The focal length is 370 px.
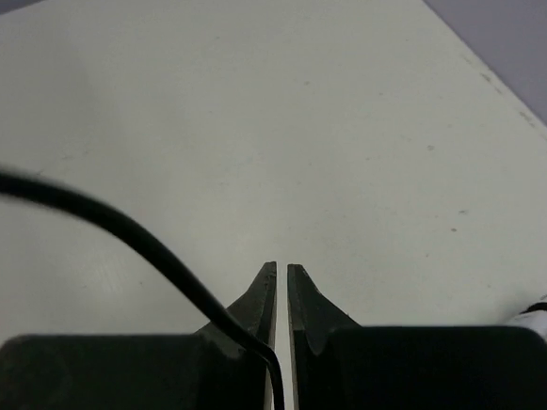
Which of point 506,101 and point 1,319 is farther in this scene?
point 506,101

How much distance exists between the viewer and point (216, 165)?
0.43m

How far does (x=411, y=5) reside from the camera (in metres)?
0.55

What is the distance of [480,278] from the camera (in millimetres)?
390

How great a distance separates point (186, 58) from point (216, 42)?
0.153 feet

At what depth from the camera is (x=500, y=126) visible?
1.531 ft

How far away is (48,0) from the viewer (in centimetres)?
52.7

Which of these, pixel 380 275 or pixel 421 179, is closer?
pixel 380 275

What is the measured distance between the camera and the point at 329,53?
0.51 metres

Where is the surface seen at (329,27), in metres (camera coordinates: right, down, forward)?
(0.080, -0.251, 0.522)

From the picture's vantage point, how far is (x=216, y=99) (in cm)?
47.1

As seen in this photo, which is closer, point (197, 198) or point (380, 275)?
point (380, 275)

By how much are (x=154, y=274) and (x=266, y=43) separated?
0.34 m

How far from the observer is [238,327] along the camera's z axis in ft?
0.27

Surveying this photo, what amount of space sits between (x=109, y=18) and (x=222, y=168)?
0.936 ft

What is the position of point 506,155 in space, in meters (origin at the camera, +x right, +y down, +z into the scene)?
(0.291, -0.062, 0.450)

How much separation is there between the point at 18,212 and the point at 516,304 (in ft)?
1.79
